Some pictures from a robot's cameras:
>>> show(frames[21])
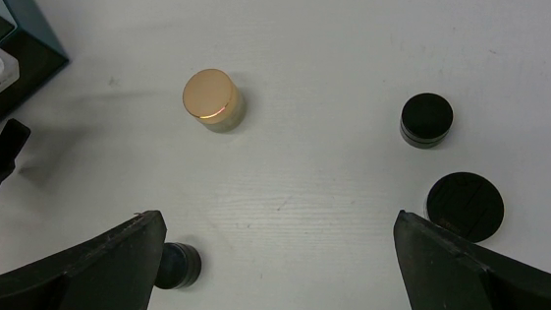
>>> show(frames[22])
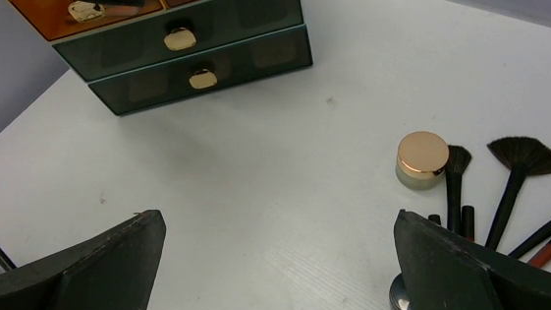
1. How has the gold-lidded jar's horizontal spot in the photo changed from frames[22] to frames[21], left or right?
left
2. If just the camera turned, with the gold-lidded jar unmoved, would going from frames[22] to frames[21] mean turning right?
yes
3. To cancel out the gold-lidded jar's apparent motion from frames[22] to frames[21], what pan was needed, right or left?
left
